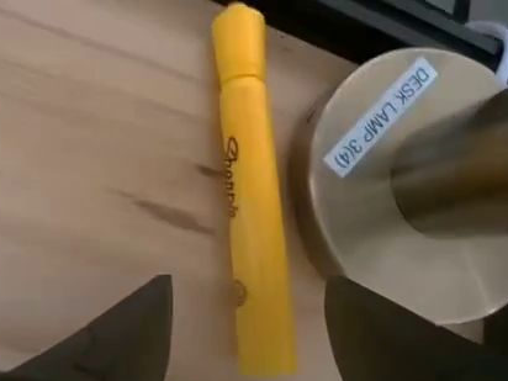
**Question:** Is the desk lamp's pixel x-coordinate less than half the image width?
**Answer:** no

**Question:** If this photo were printed and then turned round through a full circle, which side would the desk lamp be on, left or right?
**Answer:** right

